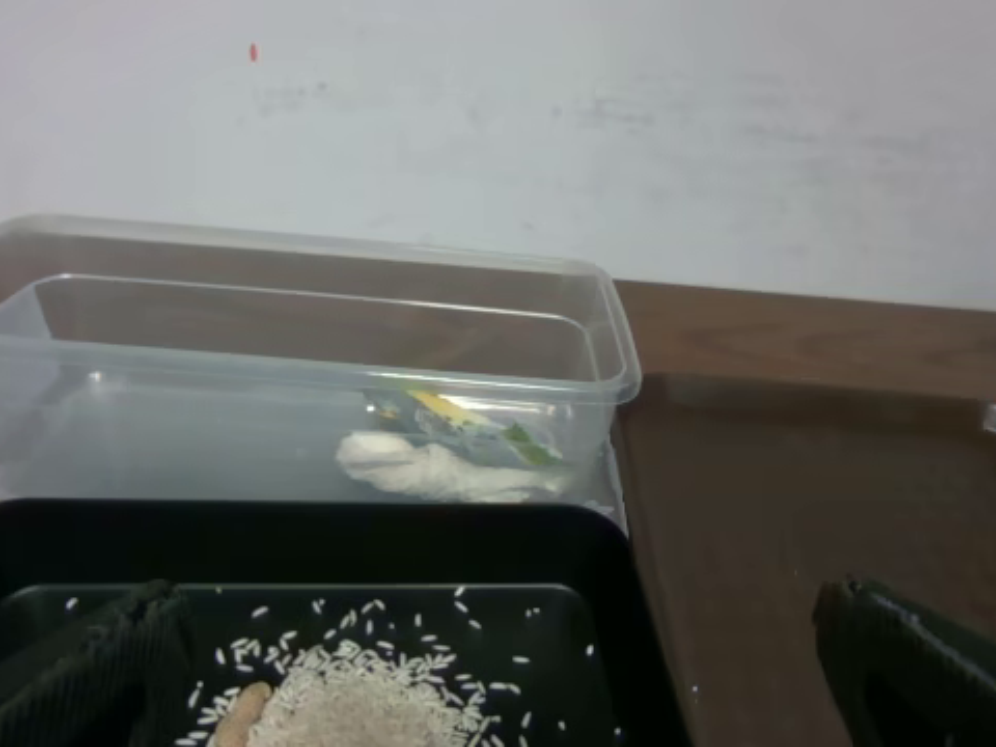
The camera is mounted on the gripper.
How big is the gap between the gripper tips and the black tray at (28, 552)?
270 mm in a straight line.
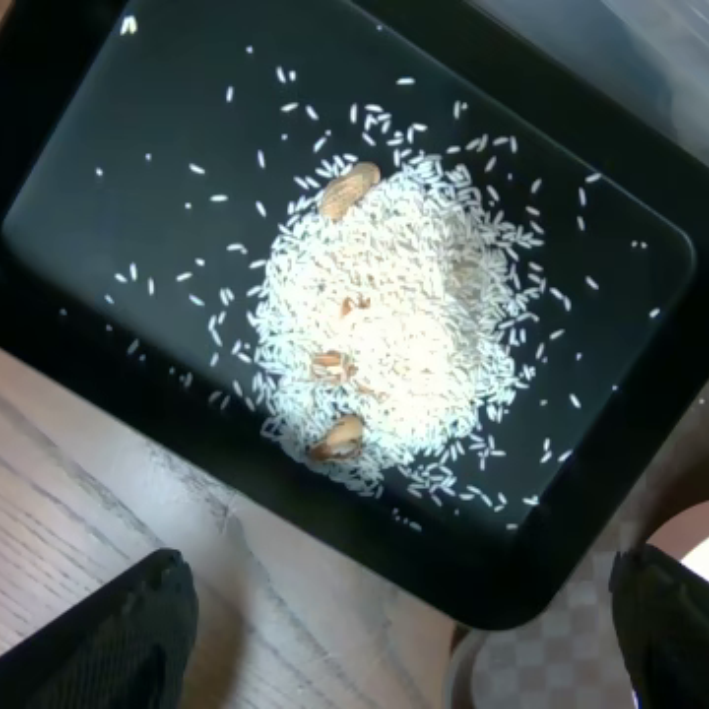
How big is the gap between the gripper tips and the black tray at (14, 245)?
235 mm in a straight line.
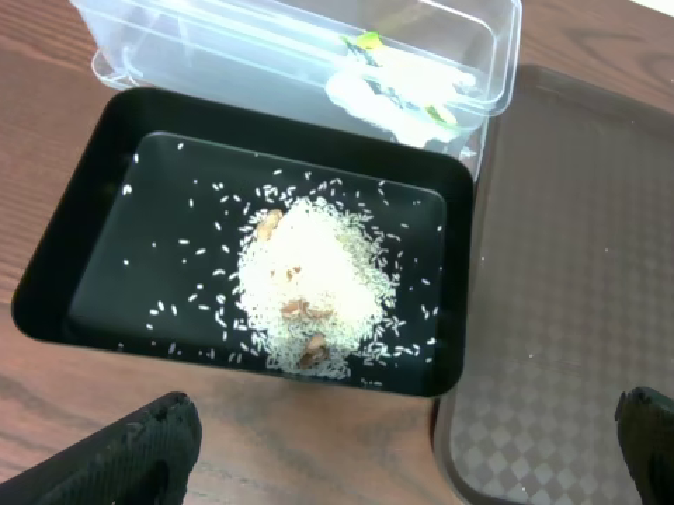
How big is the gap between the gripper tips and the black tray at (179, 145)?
337 mm in a straight line.
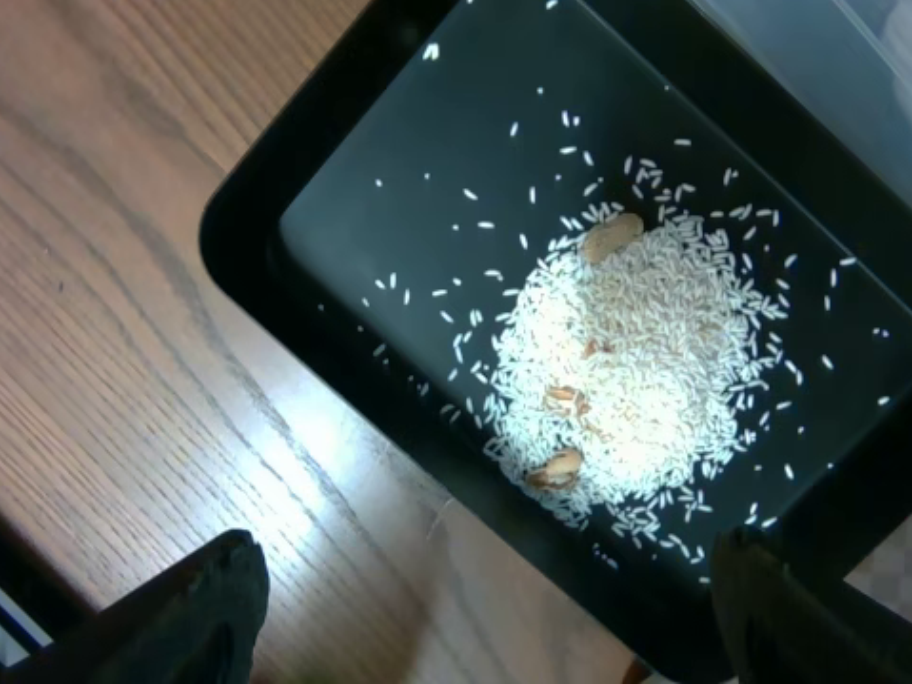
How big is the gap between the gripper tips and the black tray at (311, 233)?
200 mm in a straight line.
